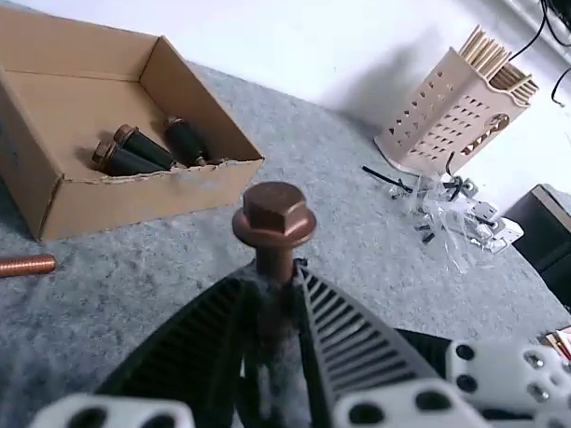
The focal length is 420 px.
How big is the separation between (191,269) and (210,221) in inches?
1.96

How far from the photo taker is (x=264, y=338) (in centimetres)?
12.0

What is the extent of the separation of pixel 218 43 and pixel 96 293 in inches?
13.48

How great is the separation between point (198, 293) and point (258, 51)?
0.342 meters

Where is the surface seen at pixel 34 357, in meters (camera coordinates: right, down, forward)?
(-0.109, 0.062, 0.183)

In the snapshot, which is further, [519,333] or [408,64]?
[408,64]

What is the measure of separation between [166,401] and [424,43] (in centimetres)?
60.9

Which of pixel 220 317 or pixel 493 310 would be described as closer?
pixel 220 317

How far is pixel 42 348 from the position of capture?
0.187 metres

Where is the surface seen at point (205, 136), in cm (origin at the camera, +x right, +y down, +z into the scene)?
(-6.4, -6.2, 34.0)

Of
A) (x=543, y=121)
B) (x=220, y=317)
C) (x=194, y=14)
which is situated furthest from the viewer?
(x=543, y=121)

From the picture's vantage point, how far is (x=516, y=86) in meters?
0.541

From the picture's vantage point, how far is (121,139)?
0.954 ft

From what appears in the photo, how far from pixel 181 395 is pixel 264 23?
46.4 centimetres

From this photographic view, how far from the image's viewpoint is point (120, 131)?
291 mm

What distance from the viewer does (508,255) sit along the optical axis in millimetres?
592

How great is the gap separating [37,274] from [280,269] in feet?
0.519

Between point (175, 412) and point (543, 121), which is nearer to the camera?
point (175, 412)

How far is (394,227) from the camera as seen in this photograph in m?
0.460

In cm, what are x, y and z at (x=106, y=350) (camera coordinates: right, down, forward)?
(-8.5, 6.5, 20.2)

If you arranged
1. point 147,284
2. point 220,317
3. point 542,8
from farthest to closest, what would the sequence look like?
point 542,8, point 147,284, point 220,317

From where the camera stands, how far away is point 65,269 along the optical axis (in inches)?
8.62

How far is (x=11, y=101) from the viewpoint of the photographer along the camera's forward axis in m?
0.211
